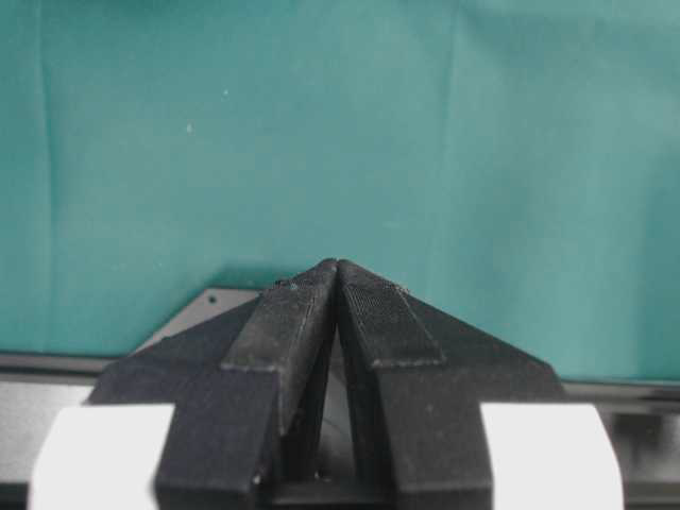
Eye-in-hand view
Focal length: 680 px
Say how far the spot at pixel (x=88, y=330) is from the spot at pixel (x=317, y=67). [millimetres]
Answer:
roughly 220 millimeters
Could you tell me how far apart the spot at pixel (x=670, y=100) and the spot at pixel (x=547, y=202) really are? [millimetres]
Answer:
roughly 97 millimeters
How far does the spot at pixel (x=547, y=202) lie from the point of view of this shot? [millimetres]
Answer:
roughly 428 millimeters
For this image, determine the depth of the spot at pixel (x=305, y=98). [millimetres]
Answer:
roughly 407 millimeters
